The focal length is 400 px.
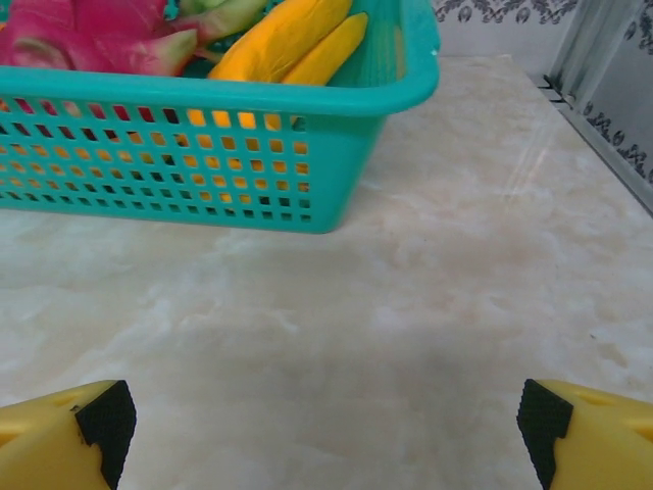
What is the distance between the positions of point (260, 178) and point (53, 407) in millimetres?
137

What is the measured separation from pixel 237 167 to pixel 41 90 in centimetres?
8.0

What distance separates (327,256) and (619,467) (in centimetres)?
17.5

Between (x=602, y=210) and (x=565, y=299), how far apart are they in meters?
0.092

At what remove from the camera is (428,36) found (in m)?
0.181

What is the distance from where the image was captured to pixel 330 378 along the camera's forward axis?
18.1 centimetres

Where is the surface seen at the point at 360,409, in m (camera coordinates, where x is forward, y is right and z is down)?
(0.172, 0.015, 0.069)

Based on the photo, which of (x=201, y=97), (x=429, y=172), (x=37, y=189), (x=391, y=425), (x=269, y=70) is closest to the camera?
(x=201, y=97)

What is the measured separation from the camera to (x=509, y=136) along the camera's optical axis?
12.75 inches

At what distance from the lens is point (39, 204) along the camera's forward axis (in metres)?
0.237

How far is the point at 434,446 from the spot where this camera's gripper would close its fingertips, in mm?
93

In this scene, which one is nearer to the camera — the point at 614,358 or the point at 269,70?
the point at 614,358

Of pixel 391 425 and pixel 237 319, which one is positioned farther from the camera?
pixel 237 319

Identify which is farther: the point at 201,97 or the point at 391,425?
the point at 391,425

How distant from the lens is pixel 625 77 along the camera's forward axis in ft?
1.237

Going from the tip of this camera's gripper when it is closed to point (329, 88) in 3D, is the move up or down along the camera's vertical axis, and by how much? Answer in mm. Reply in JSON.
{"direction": "up", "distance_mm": 93}

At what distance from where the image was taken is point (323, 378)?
0.181 meters

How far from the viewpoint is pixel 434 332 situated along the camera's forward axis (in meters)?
0.198

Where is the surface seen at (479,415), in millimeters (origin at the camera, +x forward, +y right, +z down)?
(171, 65, 71)

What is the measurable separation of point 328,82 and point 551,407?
0.295 metres

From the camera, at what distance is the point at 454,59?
42.4 cm

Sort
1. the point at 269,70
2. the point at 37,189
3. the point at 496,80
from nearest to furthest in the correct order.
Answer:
the point at 37,189
the point at 269,70
the point at 496,80

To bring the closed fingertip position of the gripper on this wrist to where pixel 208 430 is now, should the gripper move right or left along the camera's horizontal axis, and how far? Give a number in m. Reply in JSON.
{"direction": "left", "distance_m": 0.049}

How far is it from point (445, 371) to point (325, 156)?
0.112 meters

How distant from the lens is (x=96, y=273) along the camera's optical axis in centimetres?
21.8

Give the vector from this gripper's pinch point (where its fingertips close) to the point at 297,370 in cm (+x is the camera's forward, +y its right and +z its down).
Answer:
(9.0, -1.4, 2.0)

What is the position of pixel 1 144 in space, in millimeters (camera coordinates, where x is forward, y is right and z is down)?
(191, -156, -50)
